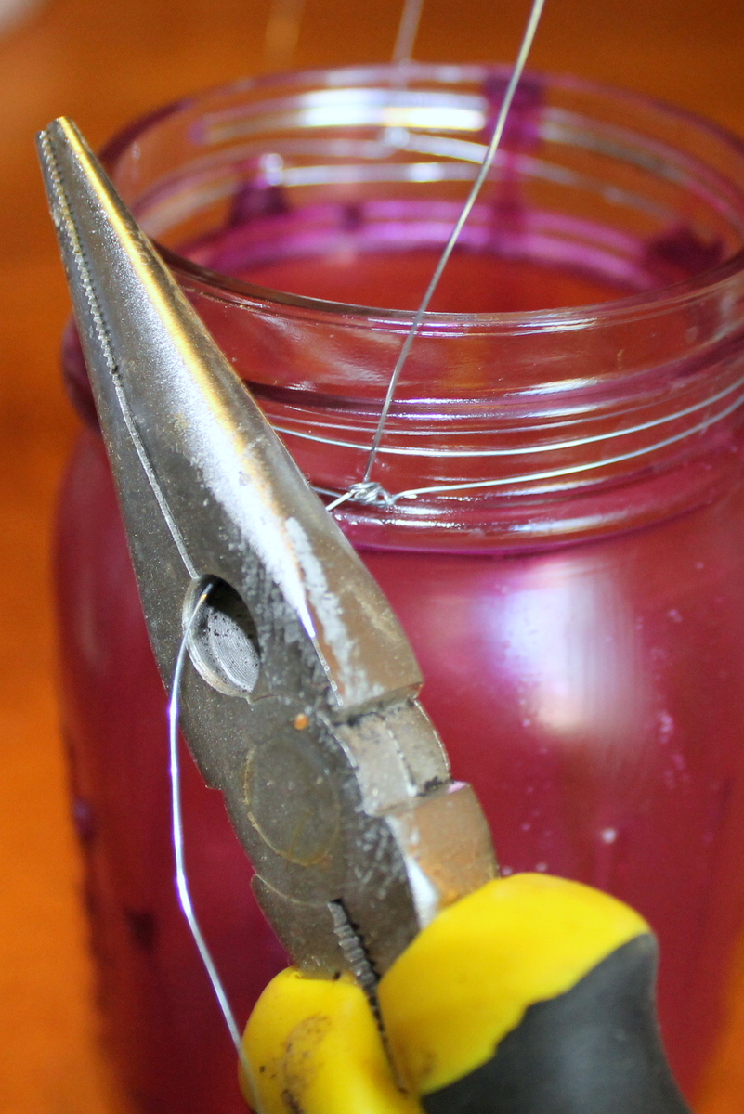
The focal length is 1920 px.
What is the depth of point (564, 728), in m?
0.191
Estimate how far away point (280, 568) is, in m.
0.158
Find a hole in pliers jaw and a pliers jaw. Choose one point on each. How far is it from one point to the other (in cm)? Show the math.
Hole in pliers jaw: at (225, 640), depth ≈ 16.8 cm
Pliers jaw: at (267, 614), depth ≈ 15.9 cm
Offset across the image ≈ 0.5 cm
Depth offset = 16.8 − 15.9 = 0.9 cm
Total distance = √(offset across the image² + depth offset²) = √(0.5² + 0.9²) = 1.0 cm
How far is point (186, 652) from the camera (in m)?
0.168
